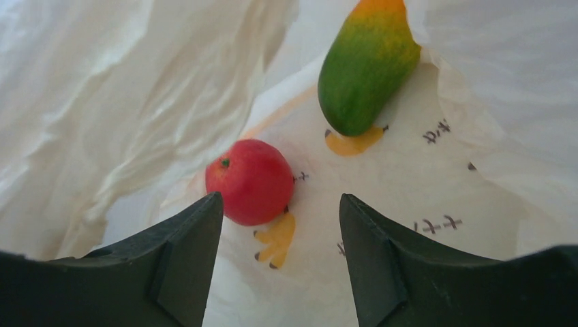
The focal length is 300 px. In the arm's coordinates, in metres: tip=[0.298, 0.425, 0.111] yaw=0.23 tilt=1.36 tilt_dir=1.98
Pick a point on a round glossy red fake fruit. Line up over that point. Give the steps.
Round glossy red fake fruit: at (250, 181)
Spot straight below the gripper: (373, 230)
Gap right in the image ≈ -0.069 m
Gap up in the image ≈ 0.039 m
Image right, in the arm's axes = (cos(yaw), sin(yaw)) = (cos(0.23), sin(0.23)) = (0.974, 0.228)
Image up, in the arm's axes = (-sin(yaw), cos(yaw)) = (-0.228, 0.974)
Move = gap right × image right + gap up × image up = -0.069 × (0.974, 0.228) + 0.039 × (-0.228, 0.974) = (-0.076, 0.022) m
New position = tip + move = (0.298, 0.425) + (-0.076, 0.022) = (0.222, 0.447) m
Distance to move = √((-0.076)² + 0.022²) = 0.079 m
Already lined up (within 0.02 m)? 0.079 ≥ 0.02, so no
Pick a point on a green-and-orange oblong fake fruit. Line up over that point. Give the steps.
Green-and-orange oblong fake fruit: at (365, 71)
Spot straight below the gripper: (373, 230)
Gap right in the image ≈ 0.031 m (measured parallel to the ground, though from here the point appears left of the landing spot)
Gap up in the image ≈ 0.099 m
Image right, in the arm's axes = (cos(yaw), sin(yaw)) = (cos(0.23), sin(0.23)) = (0.974, 0.228)
Image up, in the arm's axes = (-sin(yaw), cos(yaw)) = (-0.228, 0.974)
Move = gap right × image right + gap up × image up = 0.031 × (0.974, 0.228) + 0.099 × (-0.228, 0.974) = (0.008, 0.103) m
New position = tip + move = (0.298, 0.425) + (0.008, 0.103) = (0.306, 0.528) m
Distance to move = √(0.008² + 0.103²) = 0.103 m
Already lined up (within 0.02 m)? 0.103 ≥ 0.02, so no
